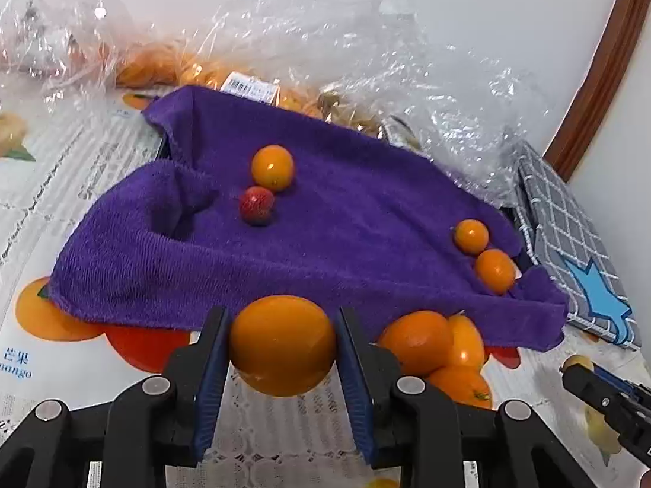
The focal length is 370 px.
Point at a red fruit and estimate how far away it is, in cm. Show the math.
Location: (256, 204)
Edge pixels: (252, 224), (259, 186)
Apparent span = √((259 - 252)² + (224 - 186)²) = 39 px
Real span ≈ 2.4 cm
Depth = focal length · real span / apparent span = 370 · 2.4 / 39 = 22.8 cm
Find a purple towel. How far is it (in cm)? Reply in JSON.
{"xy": [368, 214], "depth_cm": 29.7}
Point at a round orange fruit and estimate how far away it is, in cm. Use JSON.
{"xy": [282, 343], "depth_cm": 10.0}
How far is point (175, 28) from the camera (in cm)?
41.2
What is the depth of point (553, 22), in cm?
44.7
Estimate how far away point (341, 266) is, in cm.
23.2
